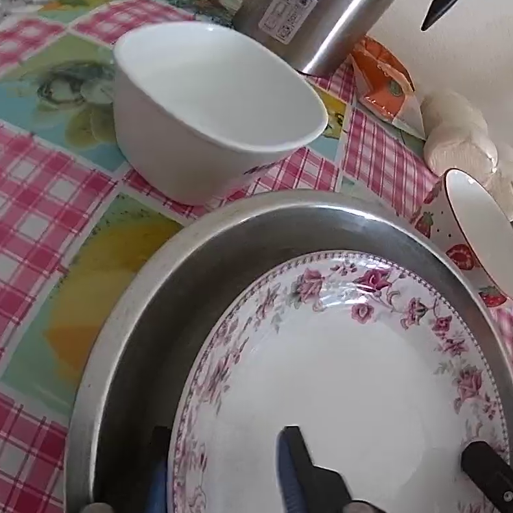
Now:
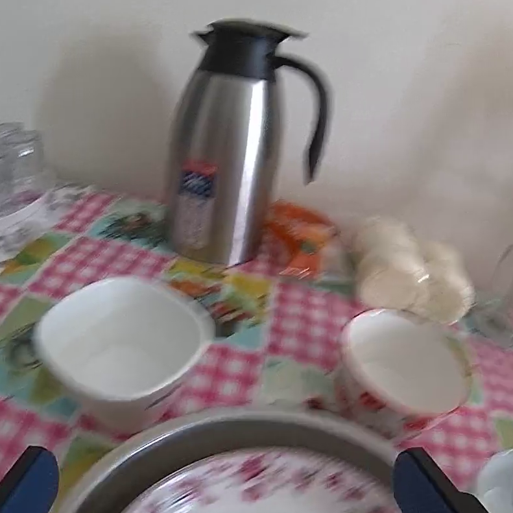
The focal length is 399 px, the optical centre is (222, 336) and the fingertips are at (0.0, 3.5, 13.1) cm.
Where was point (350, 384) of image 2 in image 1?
[440, 232]
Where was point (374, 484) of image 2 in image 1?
[474, 343]
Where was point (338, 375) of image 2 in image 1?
[422, 219]
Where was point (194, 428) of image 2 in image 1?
[323, 210]
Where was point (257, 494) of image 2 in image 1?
[364, 315]
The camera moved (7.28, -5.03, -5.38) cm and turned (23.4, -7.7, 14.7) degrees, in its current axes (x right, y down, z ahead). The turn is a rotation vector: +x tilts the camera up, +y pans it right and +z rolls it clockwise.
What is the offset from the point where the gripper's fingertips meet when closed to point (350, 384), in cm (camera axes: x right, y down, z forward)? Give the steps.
In image 1: (440, 232)
Lens distortion: too large to triangulate
Depth ≈ 28.0 cm
Right of the camera ≈ 9.3 cm
Down from the camera ≈ 3.5 cm
From the fingertips = (right, down, depth) − fingertips = (9.3, 3.5, 28.0) − (0.0, 3.5, 13.1) = (9.3, 0.0, 14.9) cm
Is that point where the fingertips would close? no
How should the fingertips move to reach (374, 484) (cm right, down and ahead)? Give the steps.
In image 1: (474, 343)
Lens distortion: too large to triangulate
Depth ≈ 20.5 cm
Right of the camera ≈ 8.7 cm
Down from the camera ≈ 8.4 cm
From the fingertips = (right, down, depth) − fingertips = (8.7, 8.4, 20.5) − (0.0, 3.5, 13.1) = (8.7, 4.9, 7.4) cm
Is that point where the fingertips would close? no
